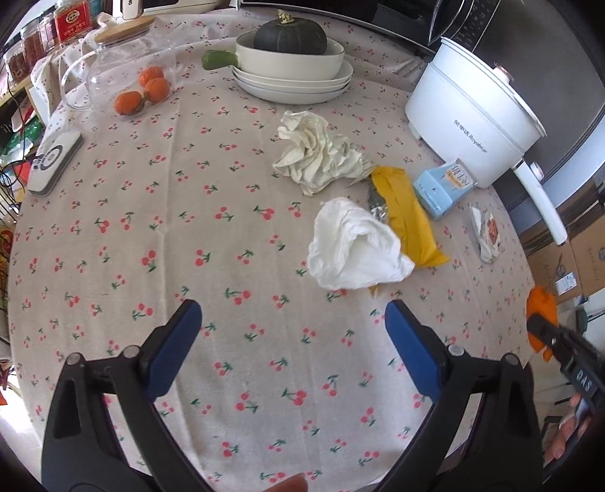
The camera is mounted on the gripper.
Suppose I mirror this picture across its horizontal axis. Would the white pot located at 463,106 then appear on the left or right? Answer in JSON.
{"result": "right"}
If this image were displayed mirrored, would the part of the white pot located at 463,106 show up on the right or left half? Answer in JSON.
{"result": "left"}
